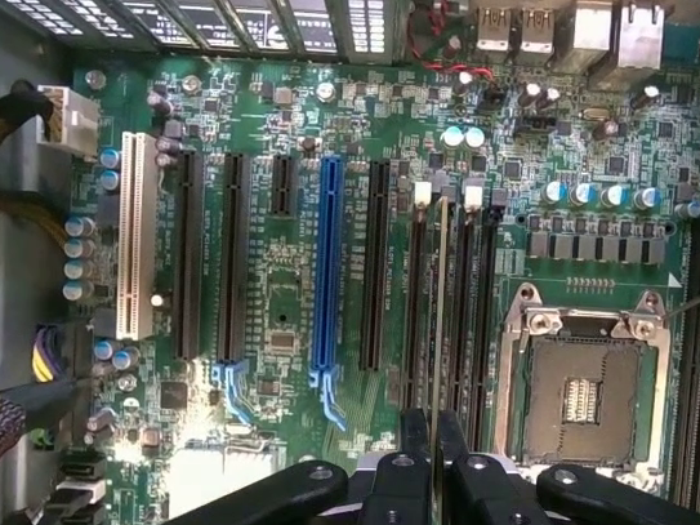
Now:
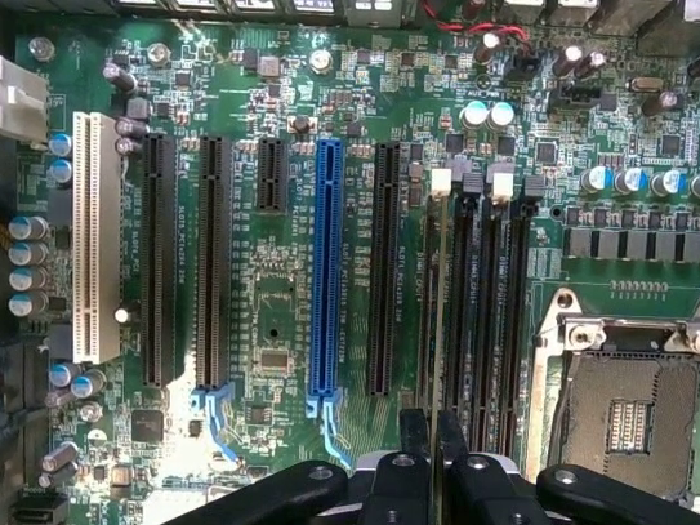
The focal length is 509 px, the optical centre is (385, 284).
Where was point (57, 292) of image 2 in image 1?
[101, 281]
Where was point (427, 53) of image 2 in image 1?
[414, 86]
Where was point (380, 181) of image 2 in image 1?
[374, 191]
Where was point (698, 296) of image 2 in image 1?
[639, 291]
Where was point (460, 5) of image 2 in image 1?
[441, 48]
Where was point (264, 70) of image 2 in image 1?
[279, 98]
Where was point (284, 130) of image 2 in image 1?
[294, 149]
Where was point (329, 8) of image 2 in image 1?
[333, 49]
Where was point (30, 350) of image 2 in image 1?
[80, 328]
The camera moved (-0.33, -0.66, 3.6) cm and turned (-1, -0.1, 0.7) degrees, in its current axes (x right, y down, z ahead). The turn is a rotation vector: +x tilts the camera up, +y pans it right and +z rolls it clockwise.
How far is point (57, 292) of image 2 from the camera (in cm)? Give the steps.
Same point in image 1: (101, 281)
Lens distortion: small
With the camera's turn undone = (101, 281) rotated by (1, 0.1, -0.7) degrees = (102, 276)
Disparity in x = 102 - 57 = 45 px
Pixels from centre = 102 - 385 = -283 px
Depth = (focal length × move right - pixels from centre × move ahead) / disparity = (509 × (-0.33) - (-283) × 3.6) / 45 = (-167.97 - (-1018.8)) / 45 = 850.83 / 45 = 18.9 cm
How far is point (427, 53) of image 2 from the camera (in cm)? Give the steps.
Same point in image 1: (414, 86)
Lens distortion: small
With the camera's turn undone = (414, 86) rotated by (1, 0.1, -0.7) degrees = (413, 75)
Disparity in y = 75 - 53 = 22 px
Pixels from centre = 75 - 284 = -209 px
Depth = (focal length × move down - pixels from centre × move ahead) / disparity = (509 × (-0.66) - (-209) × 3.6) / 22 = (-335.94 - (-752.4)) / 22 = 416.46 / 22 = 18.9 cm
